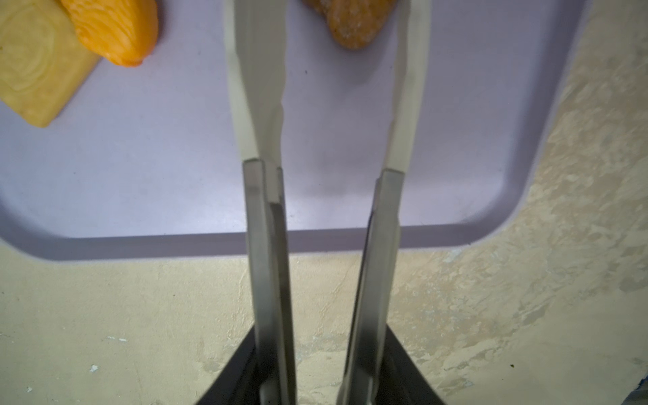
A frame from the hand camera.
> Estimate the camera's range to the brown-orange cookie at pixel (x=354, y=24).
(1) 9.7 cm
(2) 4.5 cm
(1)
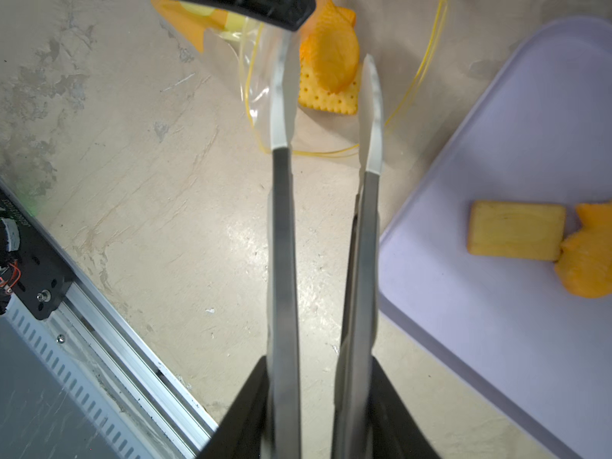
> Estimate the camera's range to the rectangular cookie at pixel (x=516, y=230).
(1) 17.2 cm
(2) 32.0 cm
(1)
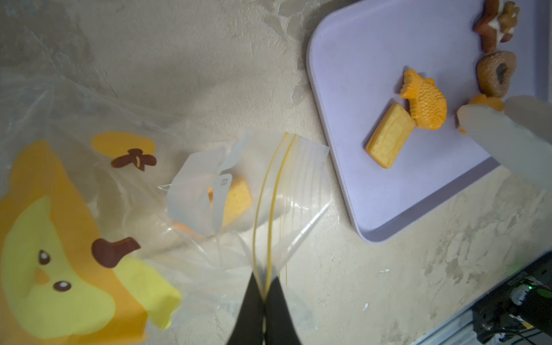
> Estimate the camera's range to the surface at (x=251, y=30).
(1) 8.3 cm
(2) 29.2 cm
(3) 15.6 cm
(3)
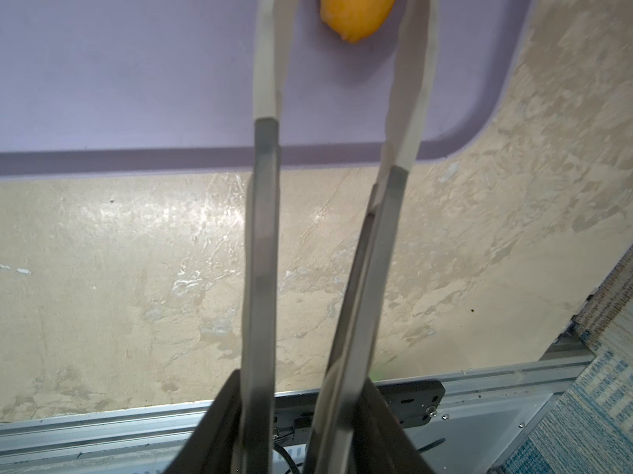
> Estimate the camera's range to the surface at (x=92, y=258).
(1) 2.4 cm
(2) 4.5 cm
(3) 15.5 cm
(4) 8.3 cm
(3)
